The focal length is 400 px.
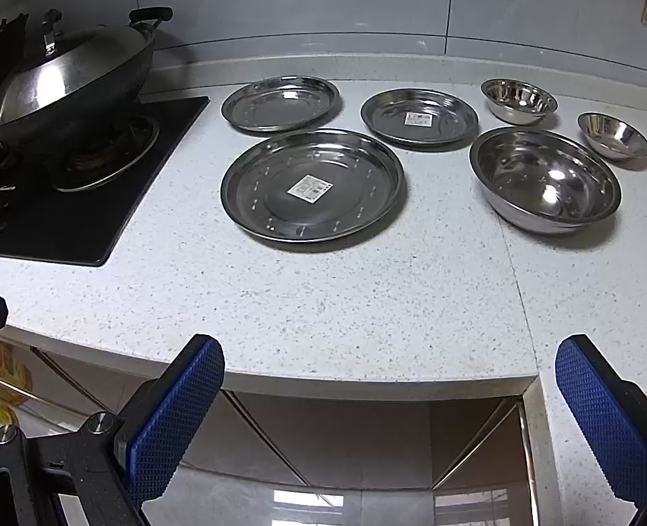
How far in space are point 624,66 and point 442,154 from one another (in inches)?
19.40

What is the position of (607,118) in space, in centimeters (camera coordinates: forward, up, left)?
(48.0, 22.8, -45.1)

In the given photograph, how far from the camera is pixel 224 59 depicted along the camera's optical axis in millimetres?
658

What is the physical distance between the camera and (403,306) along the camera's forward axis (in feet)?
1.091

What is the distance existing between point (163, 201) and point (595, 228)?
517mm

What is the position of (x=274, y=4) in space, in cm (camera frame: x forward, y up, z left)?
(57.2, 43.8, 10.2)

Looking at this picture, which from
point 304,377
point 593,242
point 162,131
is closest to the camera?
point 304,377

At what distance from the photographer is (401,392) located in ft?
0.983

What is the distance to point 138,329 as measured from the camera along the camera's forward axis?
33.7 cm

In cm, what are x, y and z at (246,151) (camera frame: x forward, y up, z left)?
(47.7, 13.8, 10.0)

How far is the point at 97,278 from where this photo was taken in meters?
0.383

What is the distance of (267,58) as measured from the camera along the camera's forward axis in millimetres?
638

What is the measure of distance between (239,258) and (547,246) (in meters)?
0.314

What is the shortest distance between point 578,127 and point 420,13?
330 millimetres

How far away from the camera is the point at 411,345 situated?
0.307 metres

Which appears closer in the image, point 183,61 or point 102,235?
point 102,235

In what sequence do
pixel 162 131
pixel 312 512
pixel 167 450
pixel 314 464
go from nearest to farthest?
pixel 167 450, pixel 162 131, pixel 314 464, pixel 312 512

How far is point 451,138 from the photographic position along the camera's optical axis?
47.8 cm

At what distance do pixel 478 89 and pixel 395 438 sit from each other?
583 mm

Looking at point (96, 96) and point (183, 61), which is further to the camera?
point (183, 61)

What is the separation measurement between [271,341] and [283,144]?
276mm

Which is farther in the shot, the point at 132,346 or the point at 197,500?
the point at 197,500

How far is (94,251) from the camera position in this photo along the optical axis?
1.320 ft
